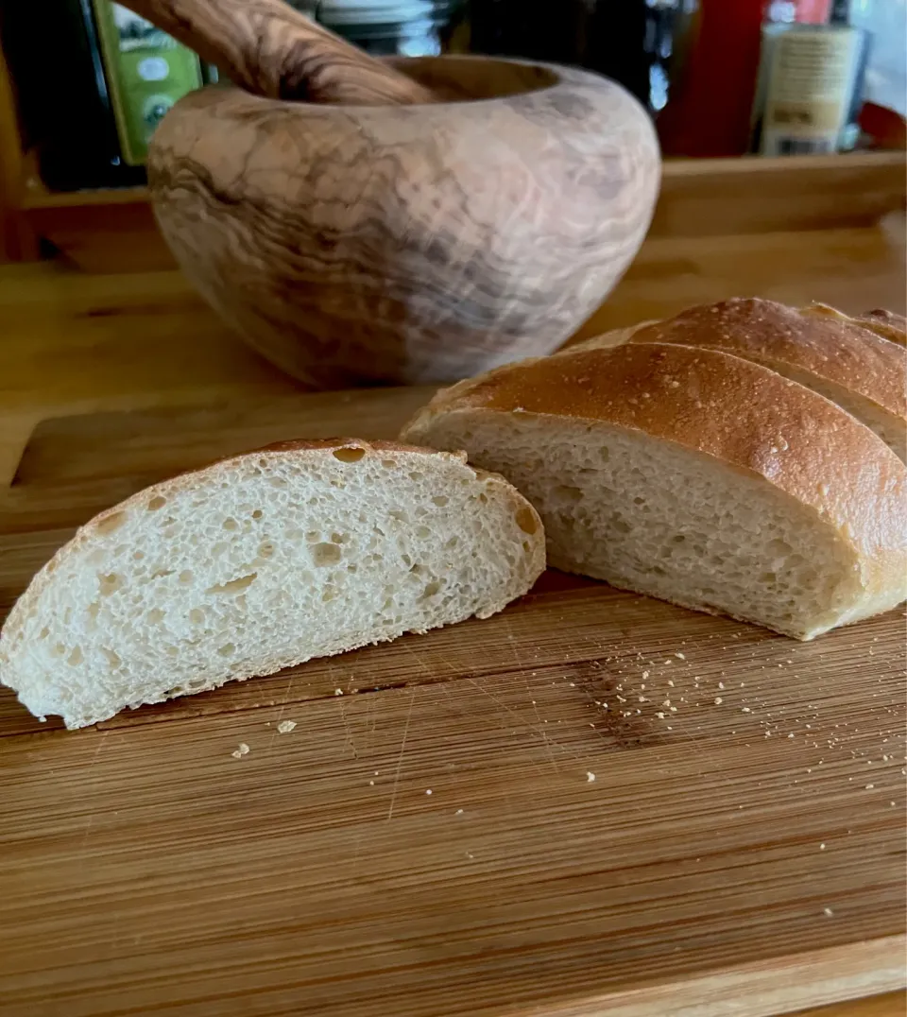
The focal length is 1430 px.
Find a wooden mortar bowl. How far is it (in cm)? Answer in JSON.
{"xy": [409, 215], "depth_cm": 37.8}
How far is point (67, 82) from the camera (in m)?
0.509
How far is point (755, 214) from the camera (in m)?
0.556
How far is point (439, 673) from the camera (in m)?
0.337
